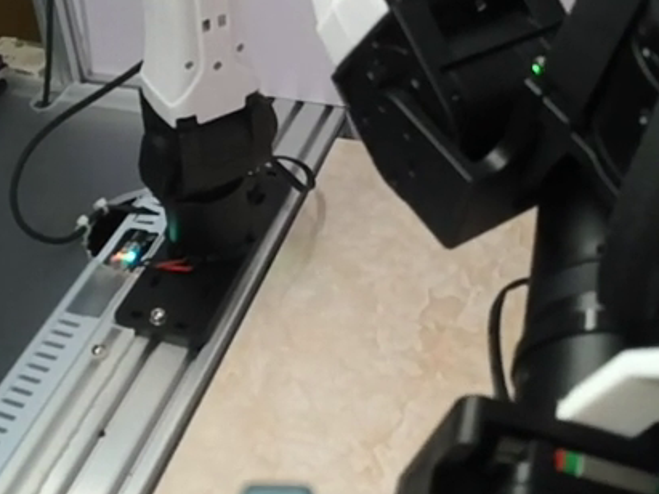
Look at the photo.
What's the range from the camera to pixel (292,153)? 722 millimeters or so.
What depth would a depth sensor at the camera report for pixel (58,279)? It's roughly 600 millimeters from the lens.
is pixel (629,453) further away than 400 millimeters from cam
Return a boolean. False
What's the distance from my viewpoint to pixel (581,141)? 223 millimeters.
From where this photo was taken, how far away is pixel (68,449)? Roughly 486 millimeters from the viewpoint.
